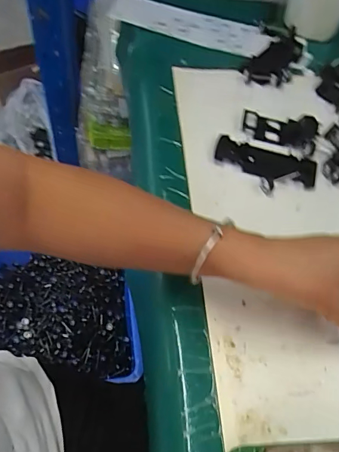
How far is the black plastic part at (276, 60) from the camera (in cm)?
60.7
